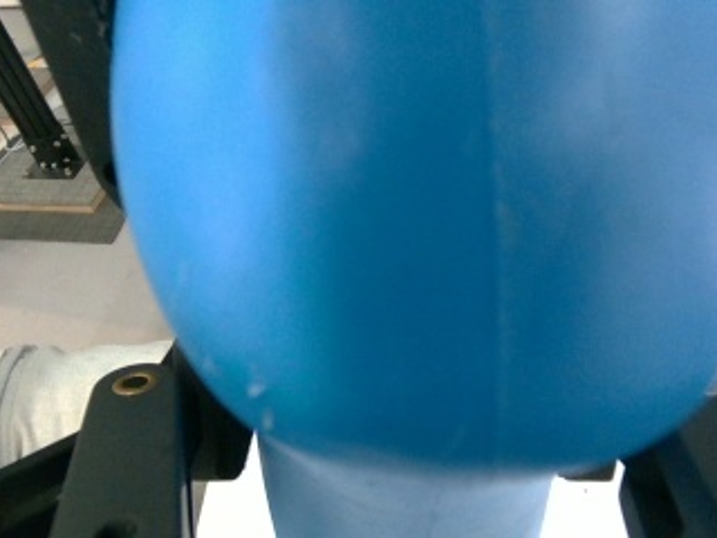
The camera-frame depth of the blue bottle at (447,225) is 45 mm.
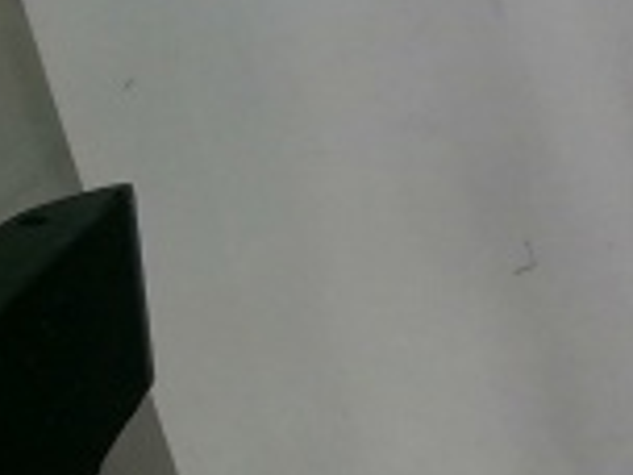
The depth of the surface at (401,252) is 229 mm.
